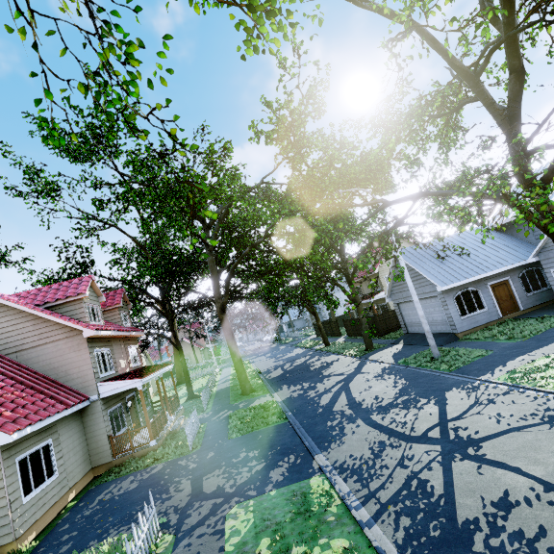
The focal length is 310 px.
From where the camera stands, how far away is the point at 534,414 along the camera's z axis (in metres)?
8.35

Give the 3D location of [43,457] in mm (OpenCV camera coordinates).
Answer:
(-8399, 6501, 10991)

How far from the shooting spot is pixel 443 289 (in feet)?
60.9

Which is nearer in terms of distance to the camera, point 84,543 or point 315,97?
point 84,543

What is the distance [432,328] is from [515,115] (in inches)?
601

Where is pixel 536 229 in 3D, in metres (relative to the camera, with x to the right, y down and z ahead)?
(17.18, -3.14, 20.58)

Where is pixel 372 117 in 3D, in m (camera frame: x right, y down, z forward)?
(1.81, -3.00, 5.83)

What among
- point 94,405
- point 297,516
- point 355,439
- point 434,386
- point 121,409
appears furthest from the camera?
point 121,409

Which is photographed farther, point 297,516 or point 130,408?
point 130,408

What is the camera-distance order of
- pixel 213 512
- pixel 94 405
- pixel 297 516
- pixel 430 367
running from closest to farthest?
pixel 297 516
pixel 213 512
pixel 94 405
pixel 430 367

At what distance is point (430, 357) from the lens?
53.3ft

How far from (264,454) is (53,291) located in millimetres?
13135

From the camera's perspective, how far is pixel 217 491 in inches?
360

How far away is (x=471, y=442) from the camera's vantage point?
25.9 feet

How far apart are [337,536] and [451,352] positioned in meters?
12.8

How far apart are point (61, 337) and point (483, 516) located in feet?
54.6

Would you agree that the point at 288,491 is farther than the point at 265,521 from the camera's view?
Yes

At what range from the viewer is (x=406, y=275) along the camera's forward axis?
1668 cm

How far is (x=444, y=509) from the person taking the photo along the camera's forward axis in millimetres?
5985

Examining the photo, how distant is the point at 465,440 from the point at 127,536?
30.2 ft

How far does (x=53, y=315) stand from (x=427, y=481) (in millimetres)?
16001

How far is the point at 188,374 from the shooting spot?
2636 cm

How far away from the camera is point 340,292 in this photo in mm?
75214
